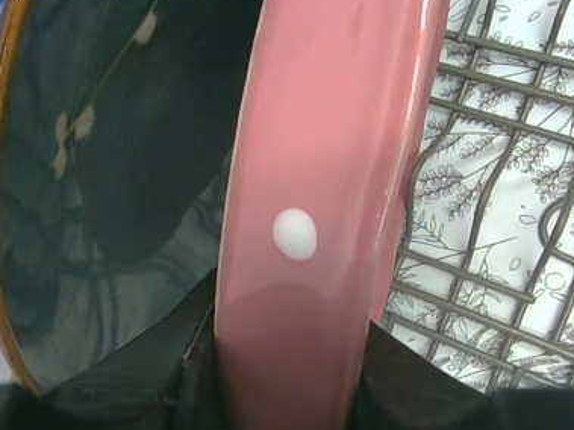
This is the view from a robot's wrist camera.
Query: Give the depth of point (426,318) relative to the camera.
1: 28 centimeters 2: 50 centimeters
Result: 1
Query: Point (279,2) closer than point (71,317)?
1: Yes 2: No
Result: 1
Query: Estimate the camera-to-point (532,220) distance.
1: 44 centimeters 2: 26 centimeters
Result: 2
